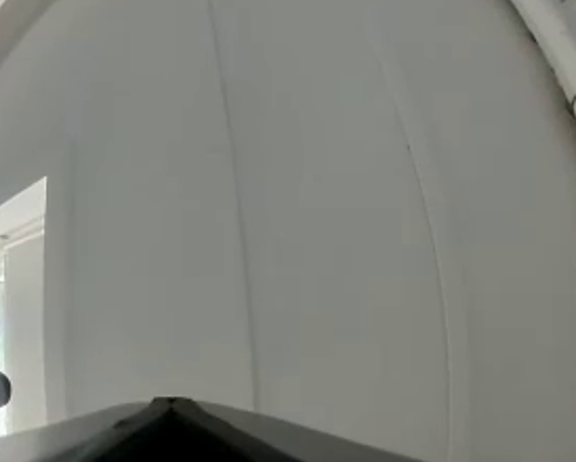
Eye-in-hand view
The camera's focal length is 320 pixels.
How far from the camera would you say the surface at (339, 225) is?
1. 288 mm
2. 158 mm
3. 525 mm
3
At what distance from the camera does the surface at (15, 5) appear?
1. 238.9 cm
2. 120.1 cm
2
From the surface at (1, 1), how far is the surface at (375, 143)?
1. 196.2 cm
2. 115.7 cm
1
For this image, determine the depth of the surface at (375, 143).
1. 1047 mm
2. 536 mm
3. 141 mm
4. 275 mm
2
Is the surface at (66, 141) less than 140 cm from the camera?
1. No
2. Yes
2
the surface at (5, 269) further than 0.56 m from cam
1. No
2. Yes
2
